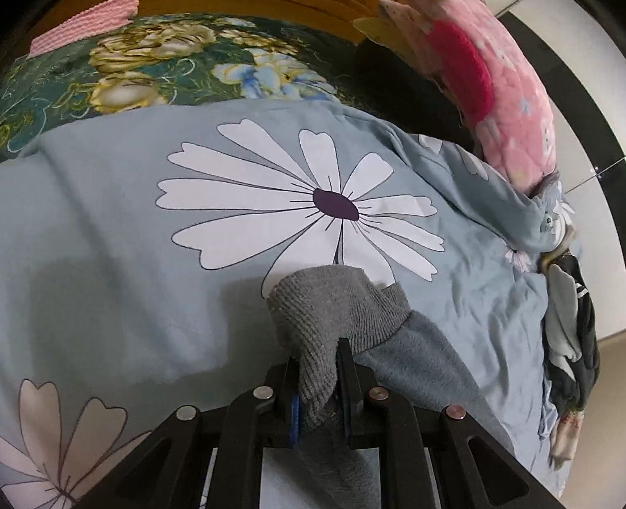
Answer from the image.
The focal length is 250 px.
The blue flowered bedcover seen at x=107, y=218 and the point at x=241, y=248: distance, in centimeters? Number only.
8.3

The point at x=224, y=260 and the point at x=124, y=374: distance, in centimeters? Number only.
8.1

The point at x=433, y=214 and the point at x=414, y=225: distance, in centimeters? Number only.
4.7

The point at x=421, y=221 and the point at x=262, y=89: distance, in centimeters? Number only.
25.3

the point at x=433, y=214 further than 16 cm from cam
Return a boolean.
true

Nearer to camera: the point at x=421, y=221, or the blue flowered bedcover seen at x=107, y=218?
blue flowered bedcover seen at x=107, y=218

